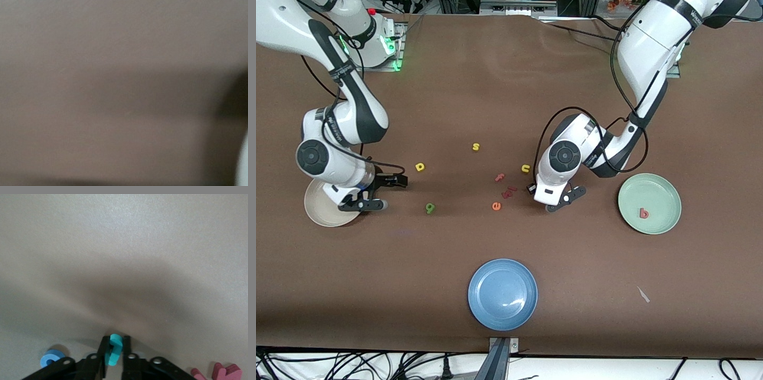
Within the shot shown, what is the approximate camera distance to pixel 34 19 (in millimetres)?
183

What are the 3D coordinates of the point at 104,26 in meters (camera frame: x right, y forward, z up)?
(-0.012, 0.184, 0.040)

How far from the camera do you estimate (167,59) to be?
188mm

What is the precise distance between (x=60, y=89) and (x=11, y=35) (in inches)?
1.82

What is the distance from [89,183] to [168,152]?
6.0cm

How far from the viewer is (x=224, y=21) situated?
0.604 ft

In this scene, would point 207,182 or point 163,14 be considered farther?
point 207,182

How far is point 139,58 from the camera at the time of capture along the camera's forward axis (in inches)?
7.41

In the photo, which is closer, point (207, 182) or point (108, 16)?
point (108, 16)

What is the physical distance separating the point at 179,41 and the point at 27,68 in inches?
3.80

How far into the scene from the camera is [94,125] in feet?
0.646

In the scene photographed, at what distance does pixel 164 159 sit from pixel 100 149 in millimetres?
44

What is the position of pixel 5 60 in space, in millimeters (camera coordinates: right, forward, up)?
(-78, 188, 21)

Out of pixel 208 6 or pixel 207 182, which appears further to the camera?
pixel 207 182

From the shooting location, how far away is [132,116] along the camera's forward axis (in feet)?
0.642

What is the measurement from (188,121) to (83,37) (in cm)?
8.6

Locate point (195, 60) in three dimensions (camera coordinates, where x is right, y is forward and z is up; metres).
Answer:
(0.043, 0.188, 0.020)

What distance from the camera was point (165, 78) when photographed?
19.1cm

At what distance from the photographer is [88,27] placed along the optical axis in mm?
185

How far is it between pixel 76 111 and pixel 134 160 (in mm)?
52

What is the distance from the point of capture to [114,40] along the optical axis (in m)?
0.186
